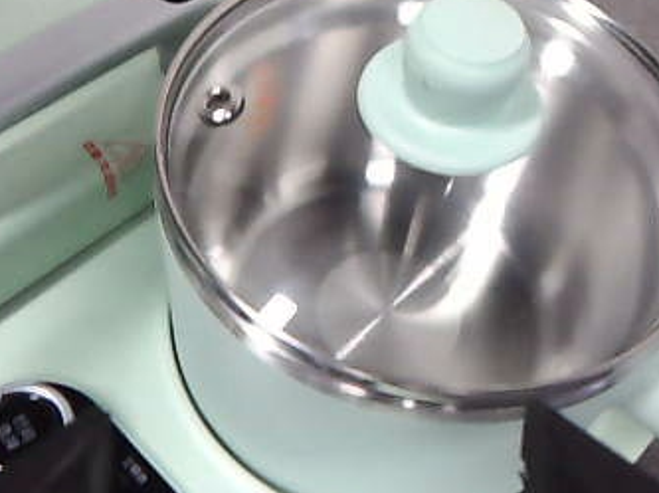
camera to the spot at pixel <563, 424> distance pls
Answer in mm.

113mm

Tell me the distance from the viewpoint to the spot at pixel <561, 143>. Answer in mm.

277mm

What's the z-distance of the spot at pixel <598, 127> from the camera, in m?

0.273m

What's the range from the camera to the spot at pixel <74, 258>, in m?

0.320m

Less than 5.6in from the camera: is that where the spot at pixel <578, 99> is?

No

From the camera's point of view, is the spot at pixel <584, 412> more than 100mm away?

Yes

